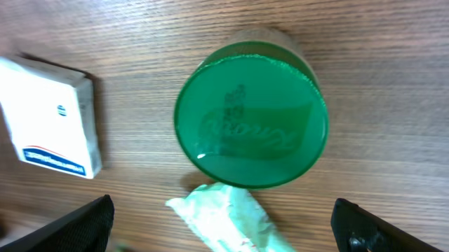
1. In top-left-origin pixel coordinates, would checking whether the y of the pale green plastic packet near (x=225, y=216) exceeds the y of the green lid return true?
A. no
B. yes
B
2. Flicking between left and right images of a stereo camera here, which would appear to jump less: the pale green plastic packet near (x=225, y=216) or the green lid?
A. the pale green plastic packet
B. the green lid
A
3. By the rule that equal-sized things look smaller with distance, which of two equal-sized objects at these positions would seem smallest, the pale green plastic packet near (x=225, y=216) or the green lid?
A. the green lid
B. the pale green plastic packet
B
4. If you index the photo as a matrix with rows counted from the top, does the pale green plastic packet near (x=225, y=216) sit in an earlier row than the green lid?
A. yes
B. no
B
